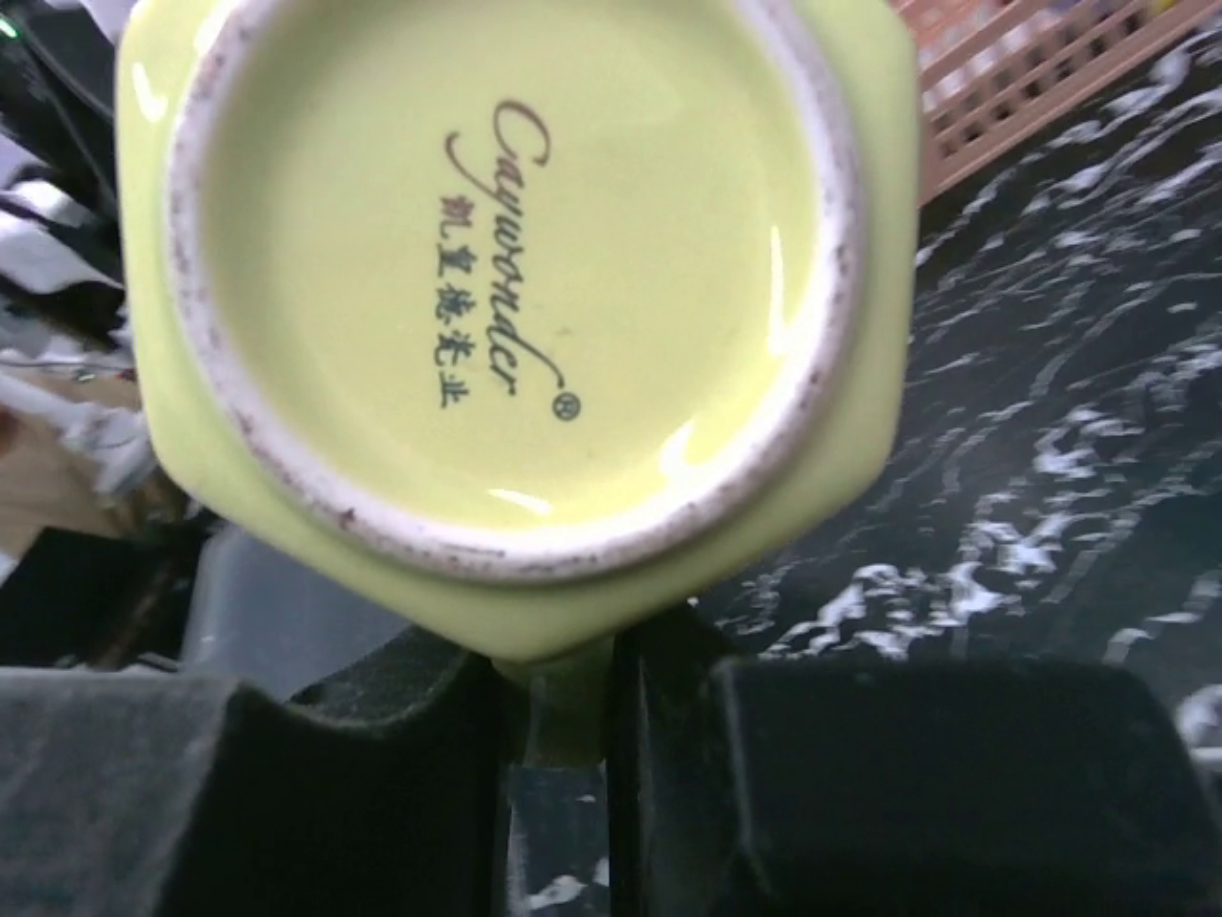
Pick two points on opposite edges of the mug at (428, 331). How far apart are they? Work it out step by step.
Real size ≈ 7.7 cm
Endpoints: (136, 331), (905, 331)
Size in pixels = 905 − 136 = 769 px
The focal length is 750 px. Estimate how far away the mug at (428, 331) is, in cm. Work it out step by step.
Distance = focal length × real size ÷ size in pixels = 750 × 7.7 ÷ 769 = 7.5 cm
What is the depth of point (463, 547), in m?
0.071
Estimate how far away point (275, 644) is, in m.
0.826
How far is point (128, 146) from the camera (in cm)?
6.9
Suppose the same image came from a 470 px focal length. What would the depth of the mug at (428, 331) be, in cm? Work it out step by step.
Distance = focal length × real size ÷ size in pixels = 470 × 7.7 ÷ 769 = 4.7 cm
